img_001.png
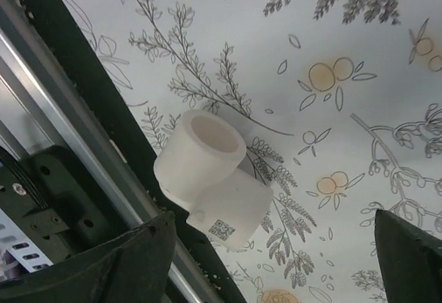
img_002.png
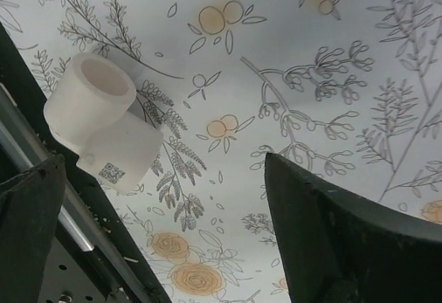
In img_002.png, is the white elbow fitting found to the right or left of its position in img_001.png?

Left

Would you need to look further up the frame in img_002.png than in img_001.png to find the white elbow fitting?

Yes

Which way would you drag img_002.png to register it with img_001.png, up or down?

Down

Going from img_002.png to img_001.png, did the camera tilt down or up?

Up

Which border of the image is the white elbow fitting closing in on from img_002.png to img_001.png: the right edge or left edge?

Right edge

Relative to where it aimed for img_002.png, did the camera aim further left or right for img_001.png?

Left

